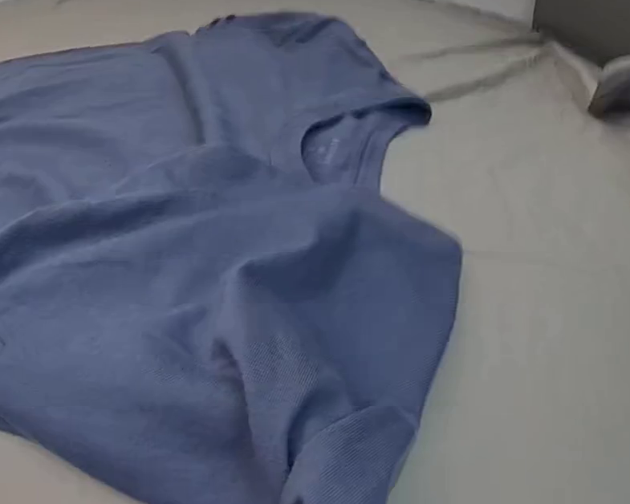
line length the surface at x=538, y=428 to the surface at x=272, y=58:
37cm
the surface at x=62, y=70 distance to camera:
43cm
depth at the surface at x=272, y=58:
40cm
